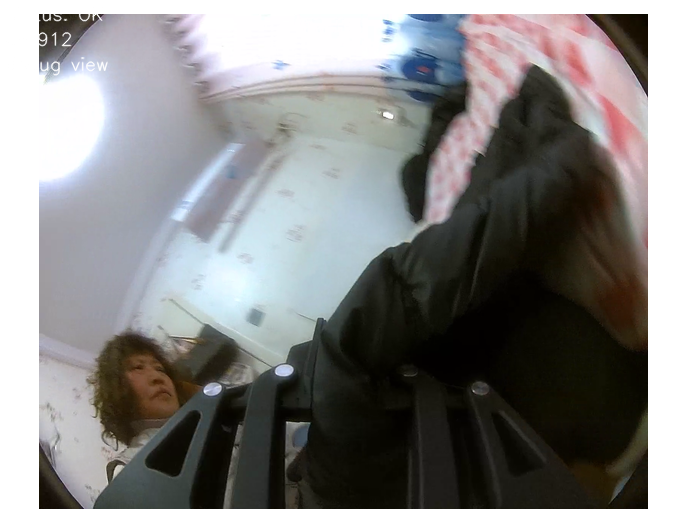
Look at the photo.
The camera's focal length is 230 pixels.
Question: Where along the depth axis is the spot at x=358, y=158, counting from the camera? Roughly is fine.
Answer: 1.6 m.

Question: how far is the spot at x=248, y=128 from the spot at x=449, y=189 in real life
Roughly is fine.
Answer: 1.9 m.

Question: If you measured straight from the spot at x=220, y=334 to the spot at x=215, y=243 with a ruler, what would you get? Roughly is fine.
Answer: 0.6 m.

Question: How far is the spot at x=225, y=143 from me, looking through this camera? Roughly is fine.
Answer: 1.9 m.

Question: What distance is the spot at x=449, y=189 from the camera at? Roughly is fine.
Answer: 0.9 m.

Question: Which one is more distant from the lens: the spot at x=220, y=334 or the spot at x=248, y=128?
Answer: The spot at x=248, y=128.

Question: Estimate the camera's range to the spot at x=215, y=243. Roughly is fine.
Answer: 1.4 m.

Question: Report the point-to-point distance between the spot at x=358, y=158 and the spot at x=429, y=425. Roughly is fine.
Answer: 1.8 m.

